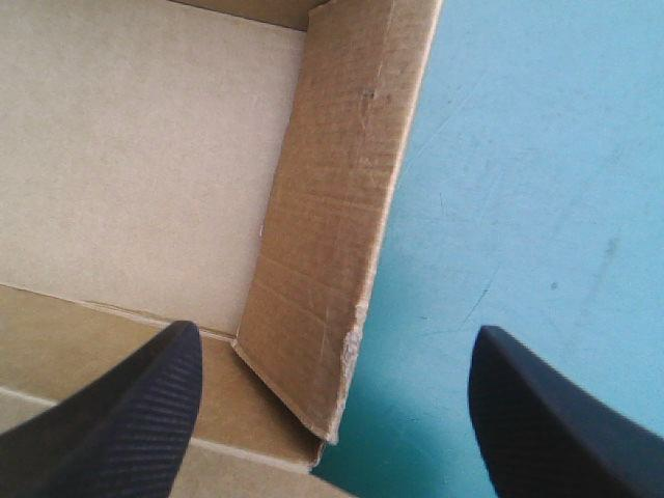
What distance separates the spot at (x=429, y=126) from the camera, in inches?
Depth: 11.5in.
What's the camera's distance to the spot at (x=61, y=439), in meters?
Depth: 0.072m.
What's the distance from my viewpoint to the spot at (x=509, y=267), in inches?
11.4in or so.
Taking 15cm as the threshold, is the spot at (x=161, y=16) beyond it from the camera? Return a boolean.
true
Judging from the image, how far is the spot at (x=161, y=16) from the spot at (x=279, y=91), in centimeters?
They're about 7.9cm apart.
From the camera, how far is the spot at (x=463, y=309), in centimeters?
The spot at (x=463, y=309) sits about 28.8cm away.
